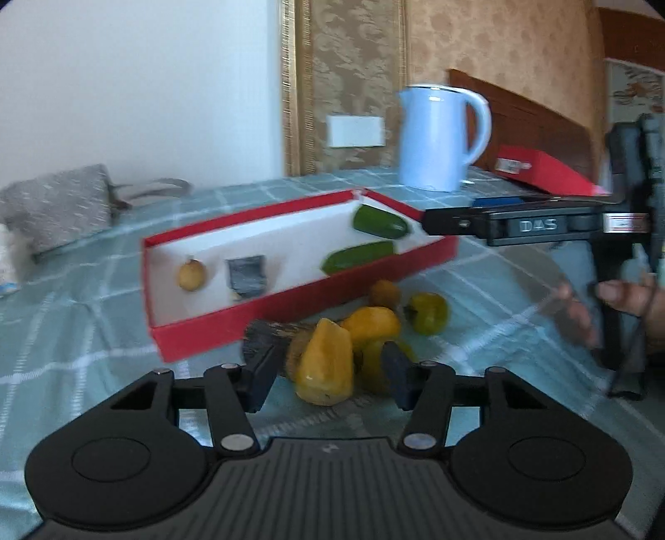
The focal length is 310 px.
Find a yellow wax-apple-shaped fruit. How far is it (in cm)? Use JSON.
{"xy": [324, 376], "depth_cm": 15.8}
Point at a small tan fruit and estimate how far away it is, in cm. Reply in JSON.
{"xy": [192, 274], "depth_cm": 27.1}
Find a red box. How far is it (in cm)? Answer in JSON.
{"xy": [188, 336], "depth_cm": 19.8}
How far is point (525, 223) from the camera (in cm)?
15.6
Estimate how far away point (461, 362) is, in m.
0.202
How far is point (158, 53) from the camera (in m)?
0.545
